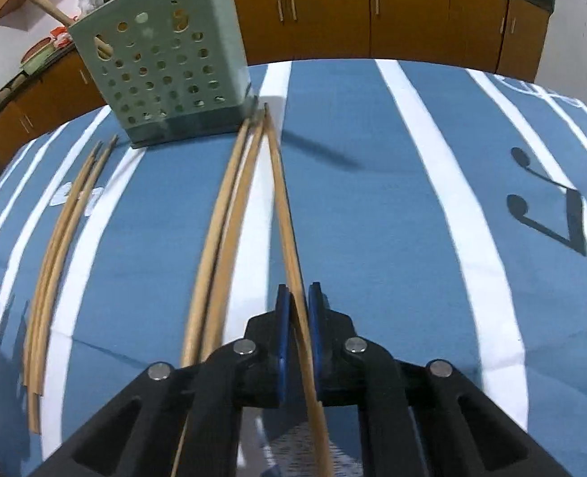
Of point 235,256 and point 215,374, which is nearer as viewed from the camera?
point 215,374

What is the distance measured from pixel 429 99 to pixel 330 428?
27.8 cm

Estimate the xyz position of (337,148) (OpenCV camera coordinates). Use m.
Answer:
(0.032, -0.065, 0.192)

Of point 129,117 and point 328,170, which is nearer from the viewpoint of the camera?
point 328,170

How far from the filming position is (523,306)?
0.110 metres

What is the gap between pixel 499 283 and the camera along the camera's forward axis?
0.120 meters

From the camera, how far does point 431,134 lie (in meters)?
0.192

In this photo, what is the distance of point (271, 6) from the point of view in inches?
35.52

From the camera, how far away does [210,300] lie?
13.6cm

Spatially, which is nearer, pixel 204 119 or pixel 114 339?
pixel 114 339

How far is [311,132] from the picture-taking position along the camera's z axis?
8.11 inches

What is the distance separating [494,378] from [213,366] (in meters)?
0.127

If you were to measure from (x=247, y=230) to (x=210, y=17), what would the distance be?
14.6 centimetres

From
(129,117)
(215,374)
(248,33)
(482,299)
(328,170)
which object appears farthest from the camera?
(248,33)

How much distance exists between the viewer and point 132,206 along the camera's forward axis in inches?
7.34

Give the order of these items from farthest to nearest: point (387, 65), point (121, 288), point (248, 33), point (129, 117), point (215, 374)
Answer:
point (248, 33) > point (387, 65) > point (129, 117) > point (121, 288) > point (215, 374)

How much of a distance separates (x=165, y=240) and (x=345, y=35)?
52.36 inches

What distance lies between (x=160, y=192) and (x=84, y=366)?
5.42 inches

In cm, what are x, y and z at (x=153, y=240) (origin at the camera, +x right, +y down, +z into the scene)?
(-9.2, 0.2, 16.5)

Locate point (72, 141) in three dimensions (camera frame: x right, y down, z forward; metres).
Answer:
(-0.322, -0.134, 0.285)

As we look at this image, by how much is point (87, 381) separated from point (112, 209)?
135 mm

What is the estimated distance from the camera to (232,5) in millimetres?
152

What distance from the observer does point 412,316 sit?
0.397ft
